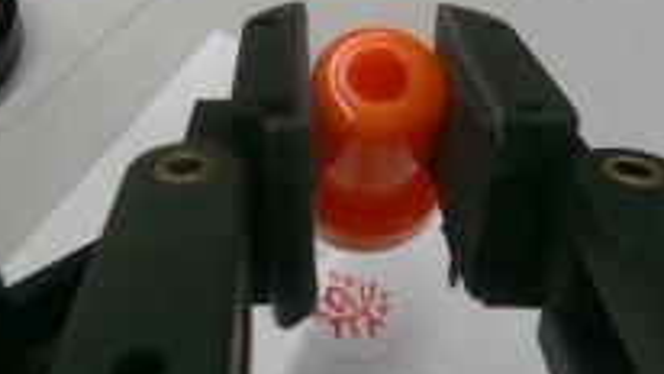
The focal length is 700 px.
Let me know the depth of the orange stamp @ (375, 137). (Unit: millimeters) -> 84 mm
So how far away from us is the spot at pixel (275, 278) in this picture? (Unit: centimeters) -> 7.7 cm
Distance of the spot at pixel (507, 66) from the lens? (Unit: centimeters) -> 8.1 cm
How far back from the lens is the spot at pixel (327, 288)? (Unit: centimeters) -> 15.3 cm
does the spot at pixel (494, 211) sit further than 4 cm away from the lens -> Yes
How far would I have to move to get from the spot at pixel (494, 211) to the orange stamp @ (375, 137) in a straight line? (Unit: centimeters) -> 1.7 cm
